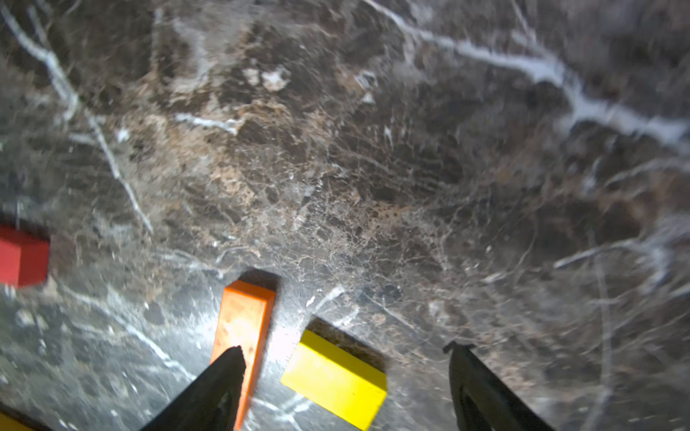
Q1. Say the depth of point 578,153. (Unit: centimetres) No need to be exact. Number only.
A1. 13

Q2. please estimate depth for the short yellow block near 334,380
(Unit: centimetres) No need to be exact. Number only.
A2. 15

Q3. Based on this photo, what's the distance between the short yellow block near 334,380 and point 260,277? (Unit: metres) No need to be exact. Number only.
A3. 0.08

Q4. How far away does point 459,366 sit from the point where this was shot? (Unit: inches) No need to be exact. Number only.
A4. 3

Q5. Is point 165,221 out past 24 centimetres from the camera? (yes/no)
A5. No

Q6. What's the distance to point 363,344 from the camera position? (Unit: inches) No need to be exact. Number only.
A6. 6

